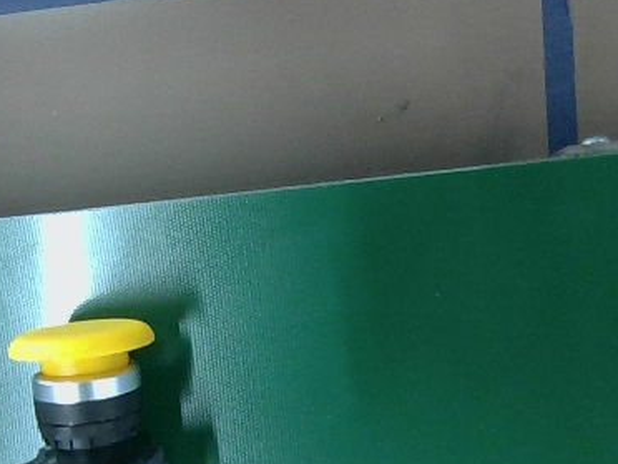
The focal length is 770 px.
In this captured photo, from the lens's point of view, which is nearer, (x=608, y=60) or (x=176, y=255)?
(x=176, y=255)

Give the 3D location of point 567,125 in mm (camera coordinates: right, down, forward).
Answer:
(91, -37, 282)

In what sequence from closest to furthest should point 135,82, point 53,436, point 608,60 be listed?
point 53,436
point 608,60
point 135,82

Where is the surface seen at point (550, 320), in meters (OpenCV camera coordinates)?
(0.067, 0.024, 0.215)

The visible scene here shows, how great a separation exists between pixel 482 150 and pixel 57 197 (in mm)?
164

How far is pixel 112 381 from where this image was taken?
8.47 inches

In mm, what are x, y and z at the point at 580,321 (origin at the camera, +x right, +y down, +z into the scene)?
(75, 25, 214)

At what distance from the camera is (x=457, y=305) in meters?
0.218

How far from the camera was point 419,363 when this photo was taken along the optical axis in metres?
0.219

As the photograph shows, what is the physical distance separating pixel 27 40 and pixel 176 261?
137 mm

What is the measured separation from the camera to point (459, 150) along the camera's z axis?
28.7 cm

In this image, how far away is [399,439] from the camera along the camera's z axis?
8.61 inches

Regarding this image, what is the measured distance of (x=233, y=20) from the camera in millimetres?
298

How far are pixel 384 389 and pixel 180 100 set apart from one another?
143 mm

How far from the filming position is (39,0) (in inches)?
12.11

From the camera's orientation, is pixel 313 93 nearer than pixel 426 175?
No

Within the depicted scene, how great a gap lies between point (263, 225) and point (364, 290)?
0.114 feet

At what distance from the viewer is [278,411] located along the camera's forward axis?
0.223 m

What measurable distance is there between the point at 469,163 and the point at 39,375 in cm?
16.6

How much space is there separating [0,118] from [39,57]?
1.13 inches

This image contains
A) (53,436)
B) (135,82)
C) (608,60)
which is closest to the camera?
(53,436)

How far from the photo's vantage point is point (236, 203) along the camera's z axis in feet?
0.737
